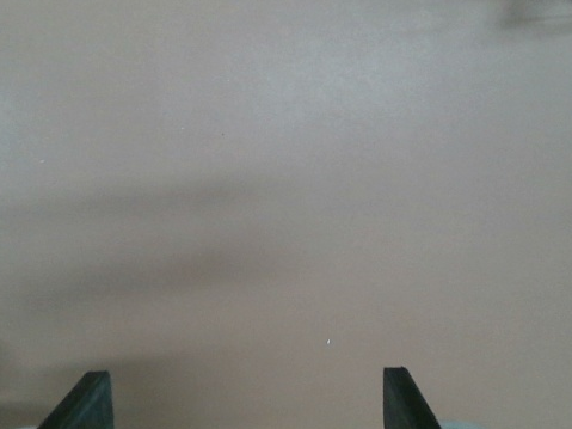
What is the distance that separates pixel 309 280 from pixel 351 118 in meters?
0.217

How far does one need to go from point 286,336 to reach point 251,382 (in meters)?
0.085

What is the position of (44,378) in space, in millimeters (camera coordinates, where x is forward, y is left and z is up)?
(636, 335, -227)

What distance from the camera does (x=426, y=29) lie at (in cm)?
55.9

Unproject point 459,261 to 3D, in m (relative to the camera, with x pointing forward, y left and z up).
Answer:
(0.621, -0.232, -0.062)

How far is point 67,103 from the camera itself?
1.844 ft

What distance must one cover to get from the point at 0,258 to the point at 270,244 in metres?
0.356

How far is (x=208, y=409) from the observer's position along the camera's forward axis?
654 millimetres

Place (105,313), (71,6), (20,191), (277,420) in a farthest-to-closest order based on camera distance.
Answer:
(277,420) → (105,313) → (20,191) → (71,6)

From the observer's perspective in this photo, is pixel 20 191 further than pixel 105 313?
No

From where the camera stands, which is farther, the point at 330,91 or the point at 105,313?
the point at 105,313

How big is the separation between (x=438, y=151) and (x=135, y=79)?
389mm

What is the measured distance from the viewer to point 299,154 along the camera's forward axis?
585 millimetres

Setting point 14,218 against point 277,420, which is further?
point 277,420

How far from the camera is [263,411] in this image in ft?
2.157

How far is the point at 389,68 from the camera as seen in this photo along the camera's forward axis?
567mm

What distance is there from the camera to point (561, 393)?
0.667 m

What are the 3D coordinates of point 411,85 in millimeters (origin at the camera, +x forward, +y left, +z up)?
(572, -155, 160)

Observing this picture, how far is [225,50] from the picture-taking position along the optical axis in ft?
1.823

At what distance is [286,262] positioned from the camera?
0.613m

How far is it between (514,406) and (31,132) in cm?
75.6

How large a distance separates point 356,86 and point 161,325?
405 millimetres

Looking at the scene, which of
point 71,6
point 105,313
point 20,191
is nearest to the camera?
point 71,6
